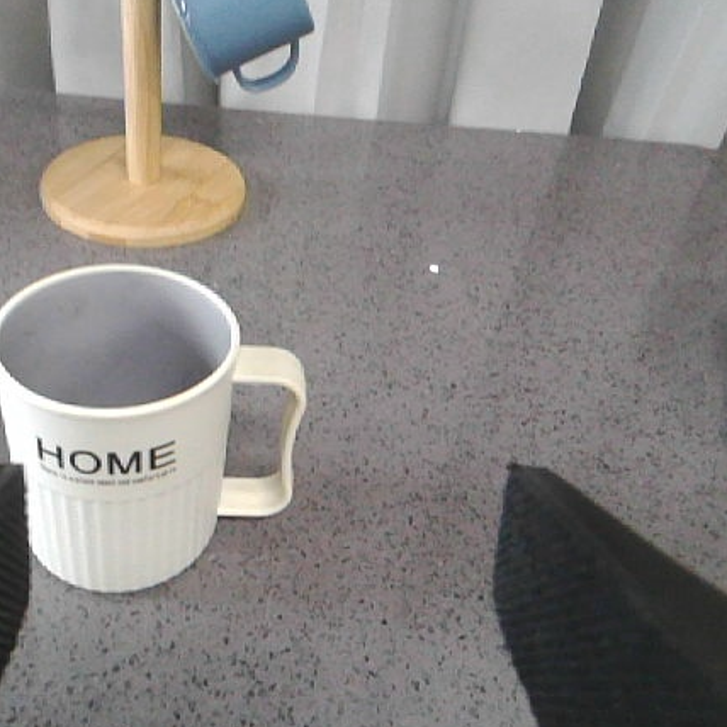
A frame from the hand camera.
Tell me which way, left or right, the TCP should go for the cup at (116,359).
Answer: left
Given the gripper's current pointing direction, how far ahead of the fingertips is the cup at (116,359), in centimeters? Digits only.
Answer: 21.1
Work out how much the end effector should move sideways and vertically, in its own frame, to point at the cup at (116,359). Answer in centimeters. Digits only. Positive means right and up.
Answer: [-6.3, -6.0]
